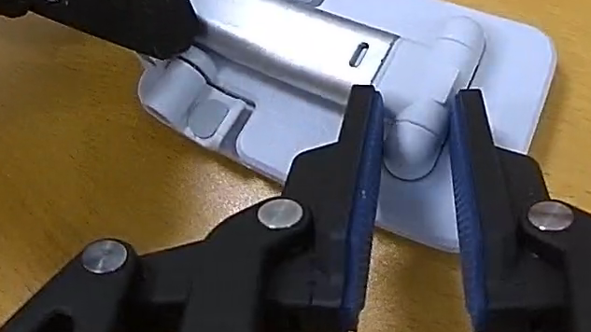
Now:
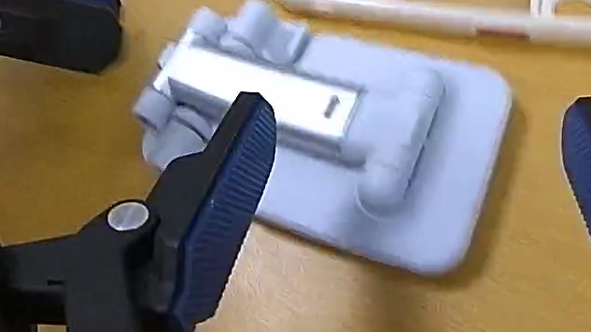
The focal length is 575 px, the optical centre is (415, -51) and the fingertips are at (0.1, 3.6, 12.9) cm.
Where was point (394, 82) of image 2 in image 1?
[430, 32]
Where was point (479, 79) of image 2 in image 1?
[521, 35]
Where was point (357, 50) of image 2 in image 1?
out of view
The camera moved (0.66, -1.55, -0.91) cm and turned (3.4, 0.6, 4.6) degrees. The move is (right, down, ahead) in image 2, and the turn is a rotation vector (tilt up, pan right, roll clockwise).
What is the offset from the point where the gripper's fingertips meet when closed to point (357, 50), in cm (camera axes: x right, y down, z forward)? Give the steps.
Match in image 1: out of view, so can't triangulate
Estimated depth ≈ 17.3 cm
Right of the camera = (x - centre x) · depth / focal length = (357 - 415) · 17.3 / 575 = -1.7 cm
Down from the camera = (y - centre y) · depth / focal length = (50 - (-51)) · 17.3 / 575 = 3.0 cm
Offset = (right, down, depth) - fingertips = (-1.7, 3.0, 17.3) - (0.1, 3.6, 12.9) = (-1.8, -0.6, 4.4) cm
Would closing now pinch that exact spot? no
